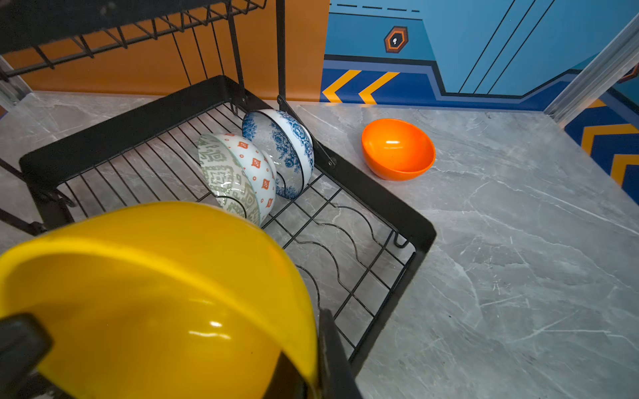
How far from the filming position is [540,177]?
1.339 ft

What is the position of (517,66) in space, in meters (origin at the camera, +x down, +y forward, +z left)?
(-0.256, 0.479, -0.441)

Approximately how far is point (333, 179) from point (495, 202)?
274 millimetres

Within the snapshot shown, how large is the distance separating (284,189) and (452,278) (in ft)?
0.822

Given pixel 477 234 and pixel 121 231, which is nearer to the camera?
pixel 121 231

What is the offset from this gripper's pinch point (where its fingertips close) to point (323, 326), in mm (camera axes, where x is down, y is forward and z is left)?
(-6, -14, -5)

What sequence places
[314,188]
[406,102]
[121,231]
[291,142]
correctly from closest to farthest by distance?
[121,231]
[291,142]
[314,188]
[406,102]

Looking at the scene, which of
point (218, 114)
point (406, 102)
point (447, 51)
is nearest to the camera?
point (218, 114)

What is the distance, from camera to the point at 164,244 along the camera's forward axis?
0.182 feet

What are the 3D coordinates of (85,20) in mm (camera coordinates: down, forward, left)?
(-72, 99, 101)

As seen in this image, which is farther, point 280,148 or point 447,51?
point 447,51

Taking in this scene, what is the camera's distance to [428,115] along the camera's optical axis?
488mm

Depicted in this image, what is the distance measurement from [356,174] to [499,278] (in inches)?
9.08

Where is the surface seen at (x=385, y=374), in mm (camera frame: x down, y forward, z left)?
(176, 231, -76)

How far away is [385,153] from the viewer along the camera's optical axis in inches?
14.78

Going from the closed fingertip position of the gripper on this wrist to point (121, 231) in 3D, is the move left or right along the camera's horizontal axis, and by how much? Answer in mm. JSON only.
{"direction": "left", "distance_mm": 46}

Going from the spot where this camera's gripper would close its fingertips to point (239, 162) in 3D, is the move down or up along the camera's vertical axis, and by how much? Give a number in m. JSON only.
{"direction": "up", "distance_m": 0.078}

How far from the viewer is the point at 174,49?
422mm

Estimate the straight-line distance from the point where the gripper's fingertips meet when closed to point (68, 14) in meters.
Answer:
0.159

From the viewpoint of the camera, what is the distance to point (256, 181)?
225 millimetres

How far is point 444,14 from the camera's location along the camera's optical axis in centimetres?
40.2

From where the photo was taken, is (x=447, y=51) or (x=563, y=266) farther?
(x=447, y=51)

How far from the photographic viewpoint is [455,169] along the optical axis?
1.323 feet

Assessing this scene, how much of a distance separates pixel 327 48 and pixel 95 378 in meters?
0.493

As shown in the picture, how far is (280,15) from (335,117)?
24.1cm

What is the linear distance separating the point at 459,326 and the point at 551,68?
57.7 cm

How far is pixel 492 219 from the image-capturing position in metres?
0.349
